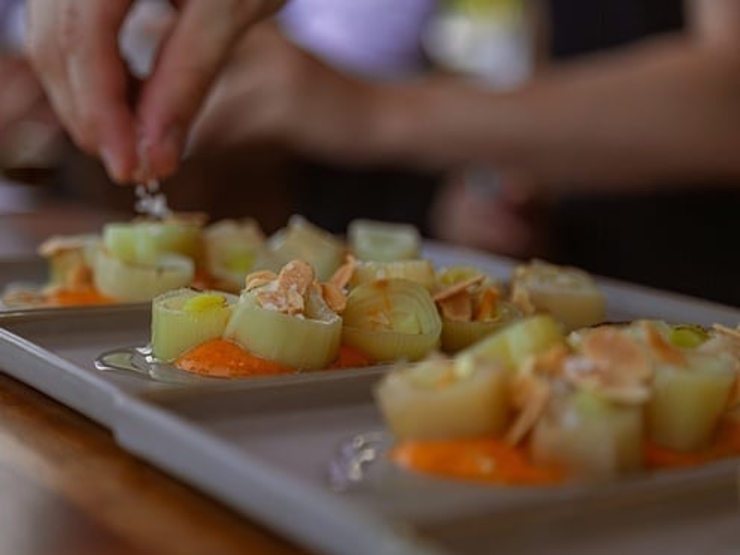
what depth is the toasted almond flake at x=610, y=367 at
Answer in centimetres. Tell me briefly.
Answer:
Along the camera's viewing axis, the toasted almond flake at x=610, y=367 is 46.7 cm out.
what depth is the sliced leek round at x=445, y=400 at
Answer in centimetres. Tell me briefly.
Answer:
Along the camera's viewing axis, the sliced leek round at x=445, y=400 is 46.1 cm out.
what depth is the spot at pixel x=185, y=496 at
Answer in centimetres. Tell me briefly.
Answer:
Along the camera's viewing axis, the spot at pixel x=185, y=496 is 45.9 cm out.
